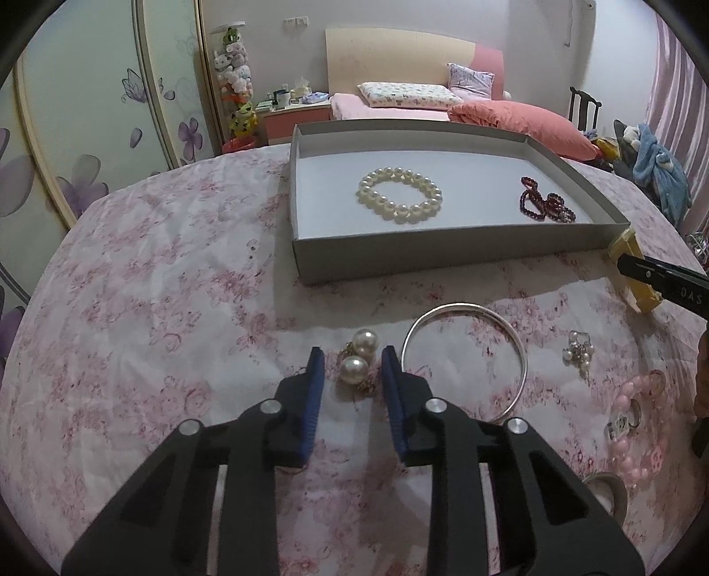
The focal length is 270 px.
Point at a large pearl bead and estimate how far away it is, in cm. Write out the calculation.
Position in the image: (353, 368)
Opposite edges: (339, 370), (368, 370)
Span in pixels = 368 - 339 = 29 px
Real span: about 1.3 cm
Distance = focal length * real span / span in pixels = 270 * 1.3 / 29 = 12.1 cm
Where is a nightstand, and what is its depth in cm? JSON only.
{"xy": [277, 125], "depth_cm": 152.0}
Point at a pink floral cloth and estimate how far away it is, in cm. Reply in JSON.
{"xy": [171, 309], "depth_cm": 14.8}
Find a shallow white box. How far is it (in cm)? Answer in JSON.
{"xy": [340, 240], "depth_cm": 13.5}
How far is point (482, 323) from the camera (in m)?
0.14
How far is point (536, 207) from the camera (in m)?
0.22
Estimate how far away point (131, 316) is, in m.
0.14
